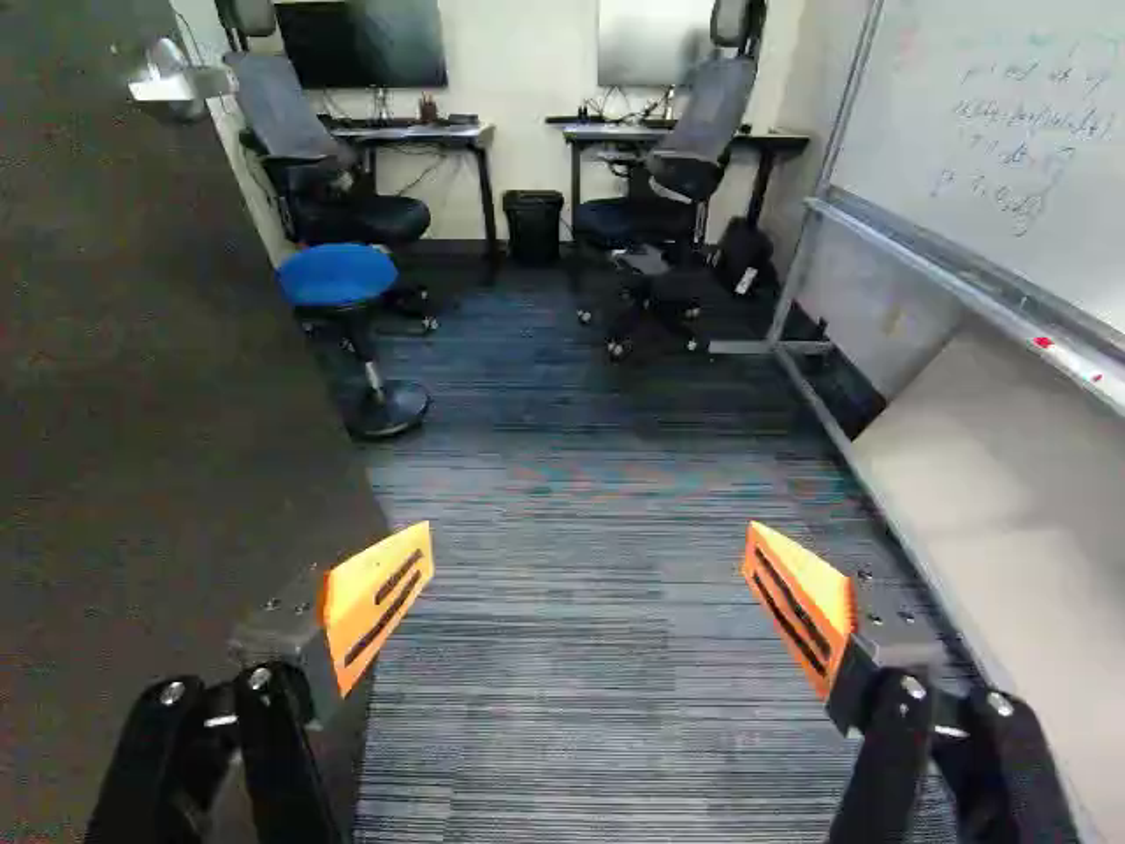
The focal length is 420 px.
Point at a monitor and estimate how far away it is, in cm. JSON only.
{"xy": [357, 43], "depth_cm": 205.6}
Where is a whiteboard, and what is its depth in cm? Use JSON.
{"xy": [987, 132], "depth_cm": 81.6}
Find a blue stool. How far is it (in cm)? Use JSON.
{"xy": [334, 282], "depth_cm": 112.5}
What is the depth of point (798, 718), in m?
0.842
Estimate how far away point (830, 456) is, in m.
1.425
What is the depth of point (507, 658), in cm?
92.3
